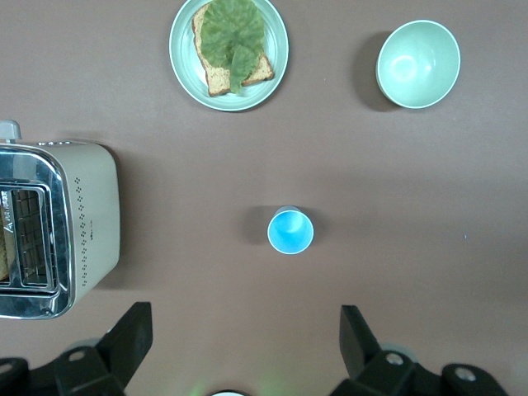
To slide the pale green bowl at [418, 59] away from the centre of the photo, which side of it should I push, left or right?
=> left
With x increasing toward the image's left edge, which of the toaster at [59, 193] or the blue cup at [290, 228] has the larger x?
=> the toaster
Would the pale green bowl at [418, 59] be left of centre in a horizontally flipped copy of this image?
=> yes
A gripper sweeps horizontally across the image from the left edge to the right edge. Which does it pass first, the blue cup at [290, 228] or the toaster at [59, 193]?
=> the toaster
